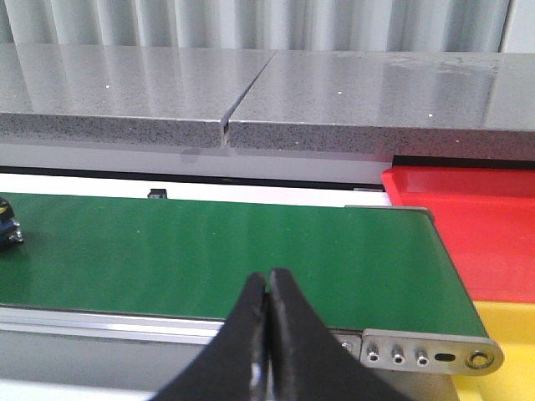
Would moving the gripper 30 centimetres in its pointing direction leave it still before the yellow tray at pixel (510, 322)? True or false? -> false
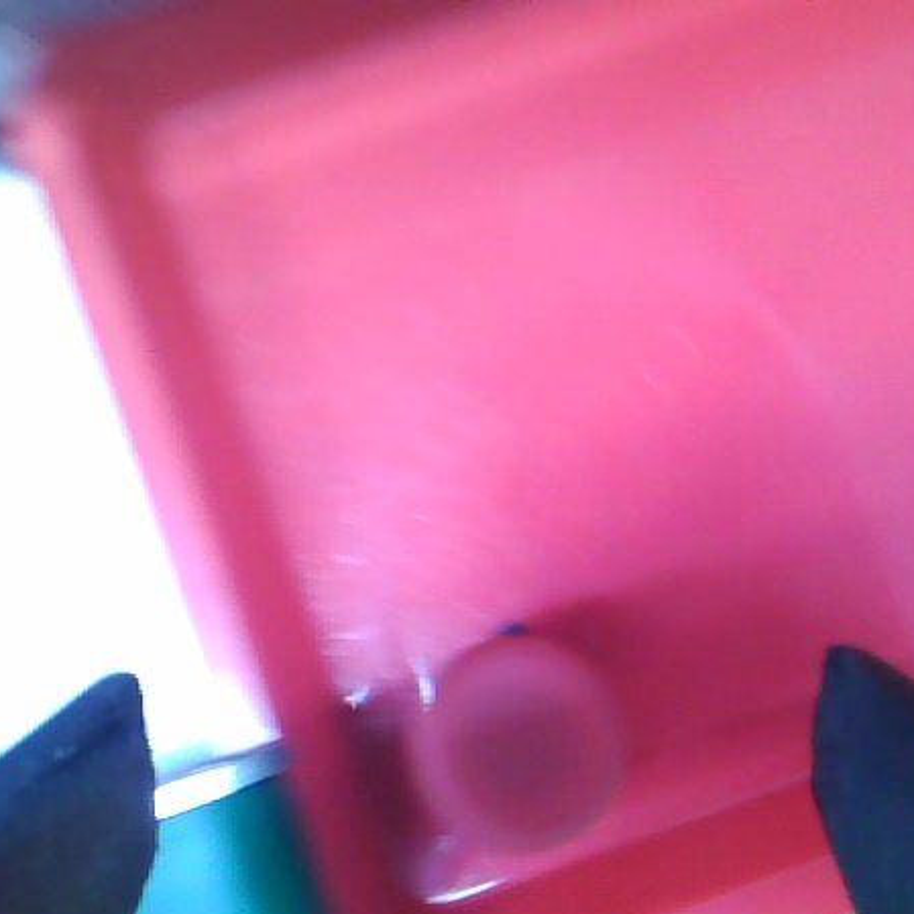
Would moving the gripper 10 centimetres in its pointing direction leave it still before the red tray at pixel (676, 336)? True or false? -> true
